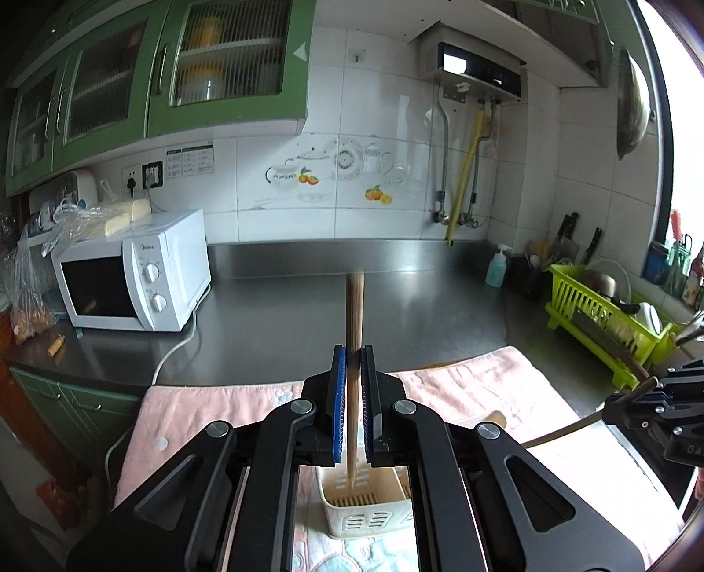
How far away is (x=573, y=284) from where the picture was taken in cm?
57.4

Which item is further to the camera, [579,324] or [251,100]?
[579,324]

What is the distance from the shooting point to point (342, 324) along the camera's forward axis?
0.66m

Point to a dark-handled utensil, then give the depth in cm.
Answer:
(566, 429), 32.4 cm

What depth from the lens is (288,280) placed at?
2.899 feet

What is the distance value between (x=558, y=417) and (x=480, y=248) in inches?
32.22

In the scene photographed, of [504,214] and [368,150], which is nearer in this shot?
[368,150]

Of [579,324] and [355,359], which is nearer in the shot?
[355,359]

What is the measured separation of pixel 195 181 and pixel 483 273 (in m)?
1.13

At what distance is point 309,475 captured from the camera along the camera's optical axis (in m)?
0.29

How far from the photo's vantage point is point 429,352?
57.2 centimetres

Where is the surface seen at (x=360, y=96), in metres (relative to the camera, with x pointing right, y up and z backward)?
(0.019, 0.612, -0.733)

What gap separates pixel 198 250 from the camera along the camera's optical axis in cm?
68.9

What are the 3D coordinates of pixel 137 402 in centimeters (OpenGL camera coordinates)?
(-45.8, -25.0, -39.2)

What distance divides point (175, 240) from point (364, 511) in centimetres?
62.3

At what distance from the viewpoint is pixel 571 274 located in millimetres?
663

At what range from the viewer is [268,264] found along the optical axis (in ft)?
2.91

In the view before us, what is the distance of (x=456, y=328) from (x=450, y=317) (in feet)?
0.18
